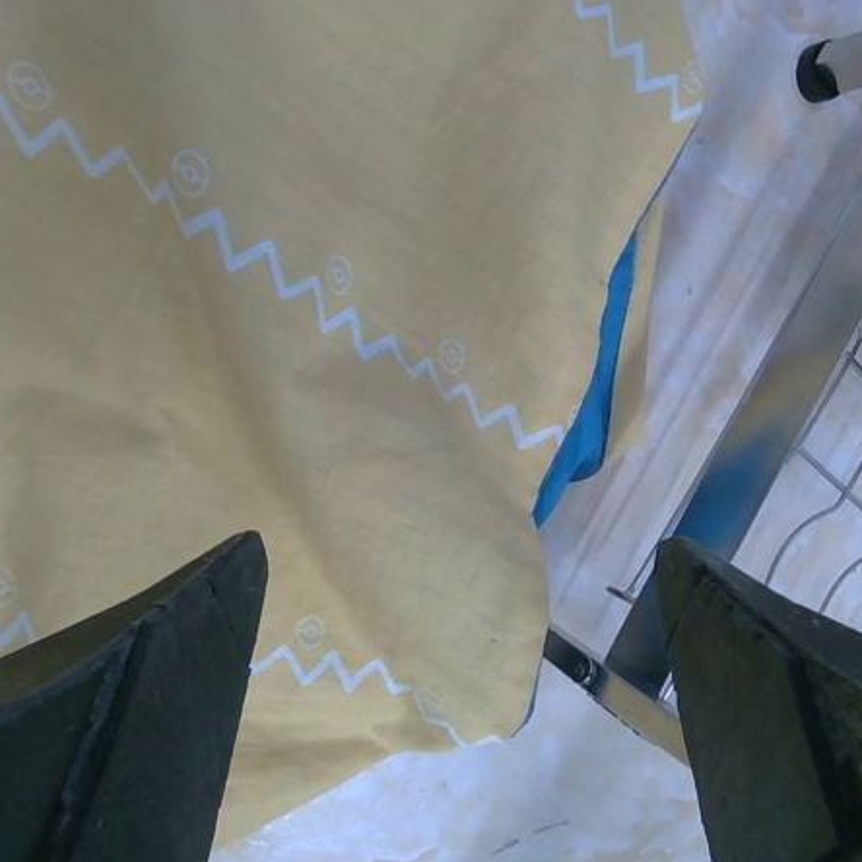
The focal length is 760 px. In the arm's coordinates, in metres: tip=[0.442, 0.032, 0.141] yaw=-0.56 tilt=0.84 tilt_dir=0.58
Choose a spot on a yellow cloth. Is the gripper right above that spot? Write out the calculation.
Yellow cloth: pixel (198, 265)
Going straight down, the gripper lands at: (351, 496)
Error right in the picture ≈ -0.039 m
Error up in the picture ≈ 0.065 m
Picture right, in the arm's axes = (cos(yaw), sin(yaw)) = (cos(-0.56), sin(-0.56)) = (0.847, -0.531)
Picture up, in the arm's axes = (-sin(yaw), cos(yaw)) = (0.531, 0.847)
Move = error right × picture right + error up × picture up = -0.039 × (0.847, -0.531) + 0.065 × (0.531, 0.847) = (0.001, 0.076) m
Goal = tip + move = (0.442, 0.032) + (0.001, 0.076) = (0.443, 0.108) m
Distance to move = √(0.001² + 0.076²) = 0.076 m
Lined up (within 0.02 m)? 0.076 ≥ 0.02, so no
